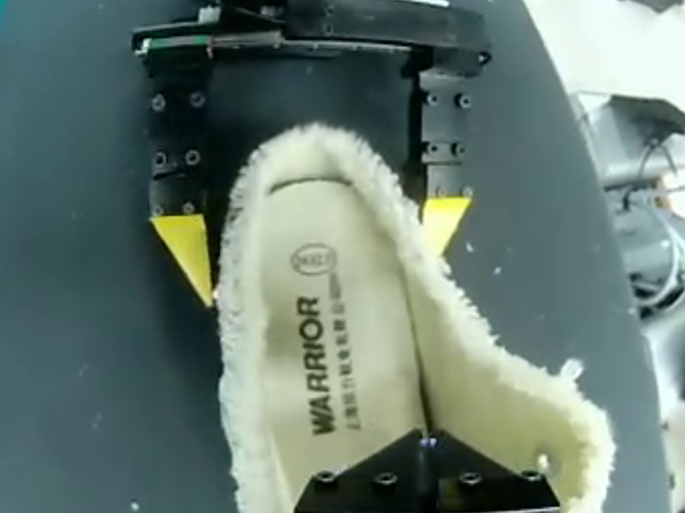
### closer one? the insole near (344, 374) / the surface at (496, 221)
The insole near (344, 374).

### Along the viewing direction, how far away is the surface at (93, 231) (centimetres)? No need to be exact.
17 cm.

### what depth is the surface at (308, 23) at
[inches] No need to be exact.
5 in.

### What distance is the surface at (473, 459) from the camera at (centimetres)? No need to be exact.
9 cm.

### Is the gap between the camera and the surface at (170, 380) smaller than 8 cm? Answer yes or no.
No.

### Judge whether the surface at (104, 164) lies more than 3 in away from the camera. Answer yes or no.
Yes.

